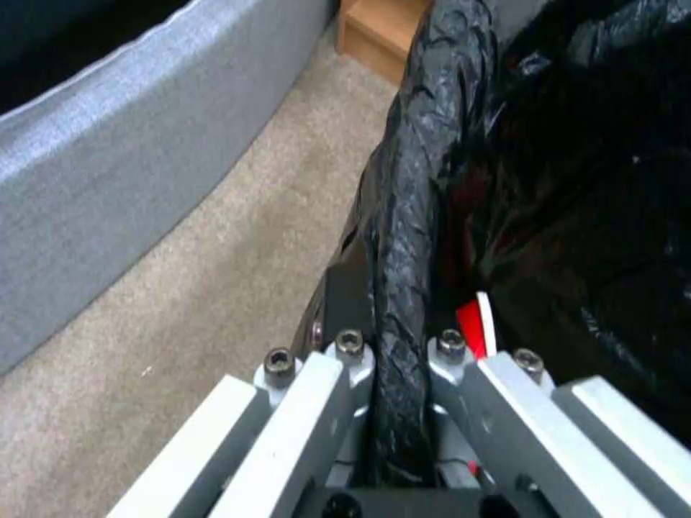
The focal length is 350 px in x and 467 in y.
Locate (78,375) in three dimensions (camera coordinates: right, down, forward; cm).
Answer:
(-30.5, 10.0, 39.3)

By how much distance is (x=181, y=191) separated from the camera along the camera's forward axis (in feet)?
1.510

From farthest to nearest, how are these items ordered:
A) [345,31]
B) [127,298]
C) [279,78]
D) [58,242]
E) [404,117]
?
[345,31] > [279,78] > [127,298] > [58,242] > [404,117]

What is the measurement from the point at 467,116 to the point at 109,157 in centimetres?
36.6

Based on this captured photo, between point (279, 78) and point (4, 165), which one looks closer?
point (4, 165)

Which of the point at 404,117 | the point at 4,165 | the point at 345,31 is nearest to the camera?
the point at 404,117

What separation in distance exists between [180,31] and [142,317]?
25.6 cm

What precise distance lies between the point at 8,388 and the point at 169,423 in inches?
6.90

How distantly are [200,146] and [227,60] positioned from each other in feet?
0.291

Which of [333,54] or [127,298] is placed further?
[333,54]

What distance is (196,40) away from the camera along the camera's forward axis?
0.388m

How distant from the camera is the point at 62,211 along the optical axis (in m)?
0.337

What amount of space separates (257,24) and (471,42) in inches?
16.27

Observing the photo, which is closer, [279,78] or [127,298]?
[127,298]

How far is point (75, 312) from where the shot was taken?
0.412 m

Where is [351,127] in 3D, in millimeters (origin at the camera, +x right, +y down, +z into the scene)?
(8, -172, 619)

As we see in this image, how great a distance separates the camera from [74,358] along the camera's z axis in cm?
39.9

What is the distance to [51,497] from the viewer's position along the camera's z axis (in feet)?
1.133

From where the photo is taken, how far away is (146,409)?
0.389 metres

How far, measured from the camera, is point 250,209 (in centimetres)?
51.6

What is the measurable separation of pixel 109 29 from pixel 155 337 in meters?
0.254

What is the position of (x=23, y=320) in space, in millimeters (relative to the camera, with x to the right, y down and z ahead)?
(-340, 50, 363)

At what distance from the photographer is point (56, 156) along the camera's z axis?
0.311 metres
